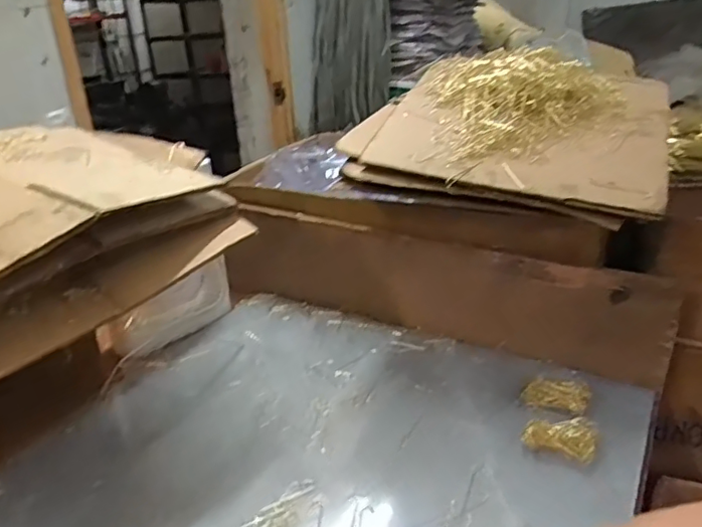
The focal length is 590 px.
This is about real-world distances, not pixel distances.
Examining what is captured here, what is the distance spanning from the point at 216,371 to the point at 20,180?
13.71 inches

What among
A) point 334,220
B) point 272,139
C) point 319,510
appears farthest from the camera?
point 272,139

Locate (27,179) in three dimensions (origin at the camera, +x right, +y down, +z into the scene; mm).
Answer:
(-318, -82, 575)

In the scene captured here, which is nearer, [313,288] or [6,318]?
[6,318]

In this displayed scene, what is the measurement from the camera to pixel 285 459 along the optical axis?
24.74 inches

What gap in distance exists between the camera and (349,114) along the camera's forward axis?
1.866 meters

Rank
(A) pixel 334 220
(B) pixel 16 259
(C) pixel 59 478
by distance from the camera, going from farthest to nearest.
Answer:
(A) pixel 334 220 > (C) pixel 59 478 > (B) pixel 16 259

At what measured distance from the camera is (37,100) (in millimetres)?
1041

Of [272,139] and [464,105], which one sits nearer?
[464,105]

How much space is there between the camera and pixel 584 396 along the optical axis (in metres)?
0.676

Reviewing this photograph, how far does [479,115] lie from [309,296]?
15.73 inches

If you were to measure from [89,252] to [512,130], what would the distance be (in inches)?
20.20

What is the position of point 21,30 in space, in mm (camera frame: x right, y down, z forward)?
(-563, -398, 1000)

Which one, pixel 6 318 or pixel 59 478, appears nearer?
pixel 6 318

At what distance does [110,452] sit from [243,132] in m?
1.449

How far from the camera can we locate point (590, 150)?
71.3 cm

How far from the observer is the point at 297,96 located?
1858 millimetres

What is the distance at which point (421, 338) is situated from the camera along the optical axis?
0.863 metres

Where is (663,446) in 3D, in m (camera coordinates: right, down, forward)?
(0.424, 0.248, 0.794)

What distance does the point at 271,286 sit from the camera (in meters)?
0.997

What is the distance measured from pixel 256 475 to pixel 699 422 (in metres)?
0.562

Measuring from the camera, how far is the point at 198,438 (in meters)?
0.678

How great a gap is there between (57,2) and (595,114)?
3.042 ft
